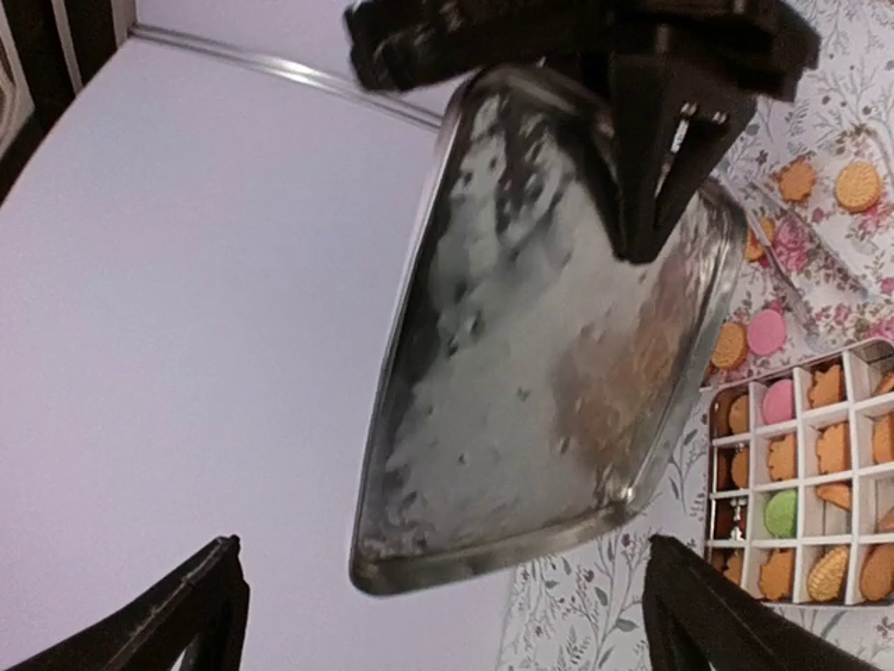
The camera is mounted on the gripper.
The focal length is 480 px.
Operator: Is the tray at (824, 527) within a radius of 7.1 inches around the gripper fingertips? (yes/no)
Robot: No
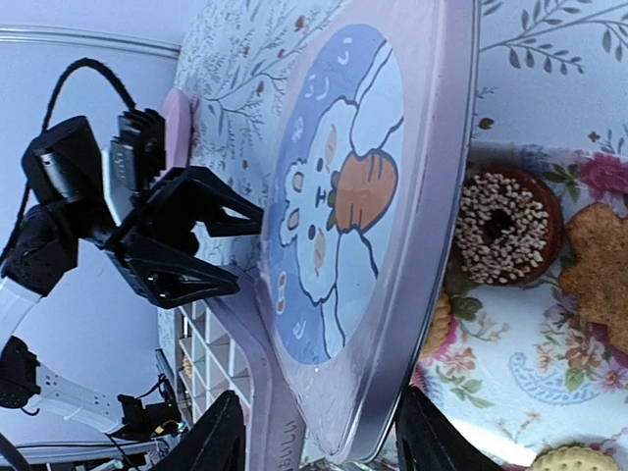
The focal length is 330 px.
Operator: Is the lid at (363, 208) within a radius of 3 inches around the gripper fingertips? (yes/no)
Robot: Yes
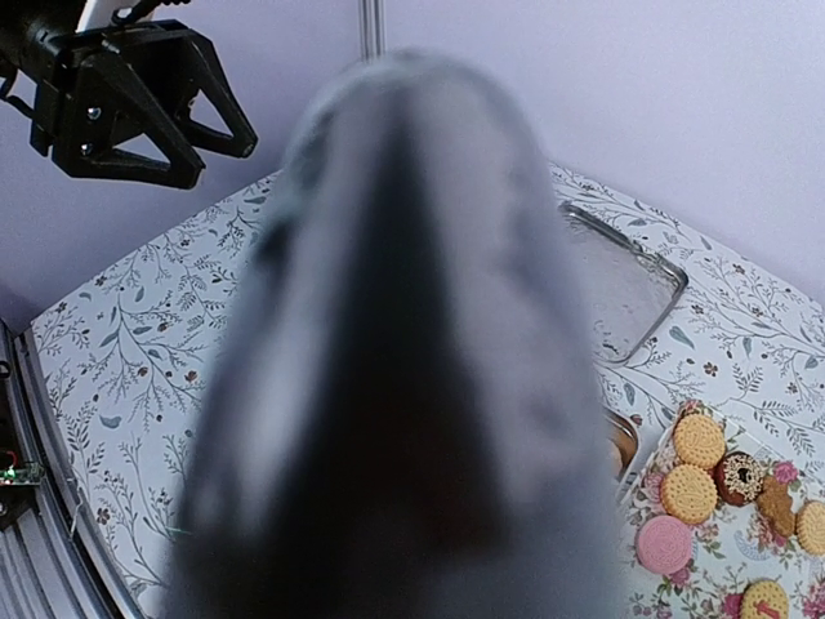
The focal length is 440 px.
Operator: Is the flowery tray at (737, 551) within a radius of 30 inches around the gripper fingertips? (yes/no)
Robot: Yes
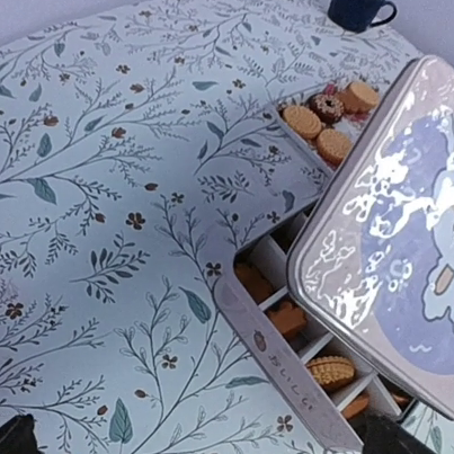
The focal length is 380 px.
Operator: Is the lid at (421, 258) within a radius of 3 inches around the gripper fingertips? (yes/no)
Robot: No
